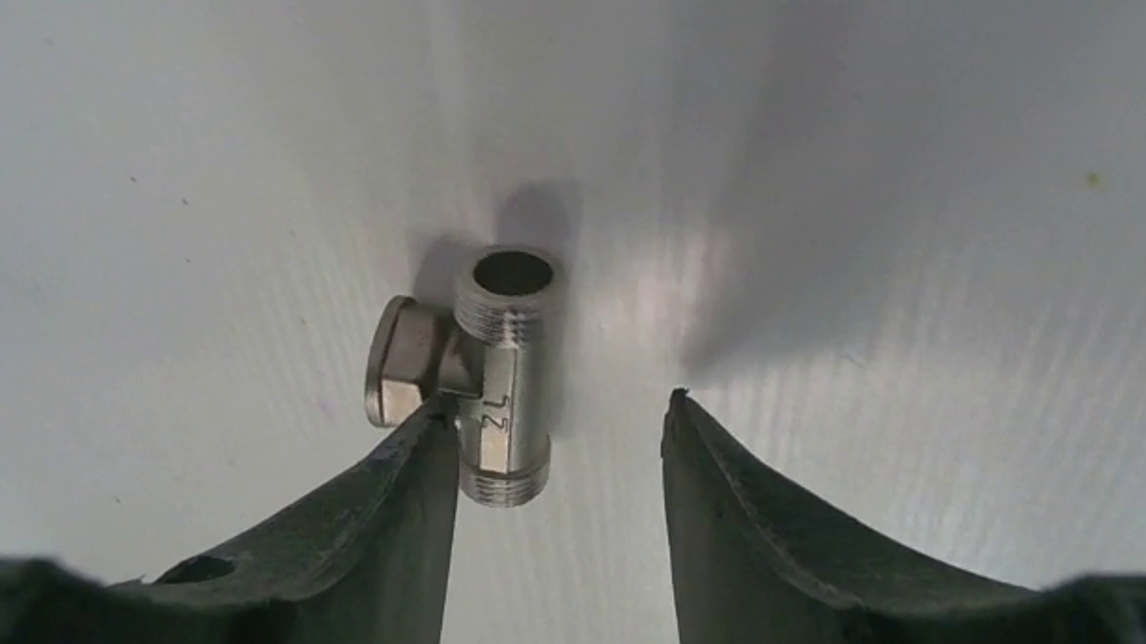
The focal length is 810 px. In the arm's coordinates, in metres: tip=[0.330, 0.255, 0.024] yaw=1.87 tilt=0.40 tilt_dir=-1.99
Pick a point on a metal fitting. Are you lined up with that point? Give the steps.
Metal fitting: pixel (467, 351)
Going straight down, the gripper lands at: (582, 363)
Error right in the image ≈ -0.015 m
Error up in the image ≈ 0.013 m
Image right, in the arm's axes = (cos(yaw), sin(yaw)) = (cos(1.87), sin(1.87)) = (-0.295, 0.956)
Image up, in the arm's axes = (-sin(yaw), cos(yaw)) = (-0.956, -0.295)
Move = error right * image right + error up * image up = -0.015 * (-0.295, 0.956) + 0.013 * (-0.956, -0.295) = (-0.008, -0.018) m
New position = tip + move = (0.330, 0.255) + (-0.008, -0.018) = (0.322, 0.237) m
Distance to move = sqrt((-0.008)^2 + (-0.018)^2) = 0.01970 m
Lined up (within 0.02 m)? 0.01970 < 0.02, so yes
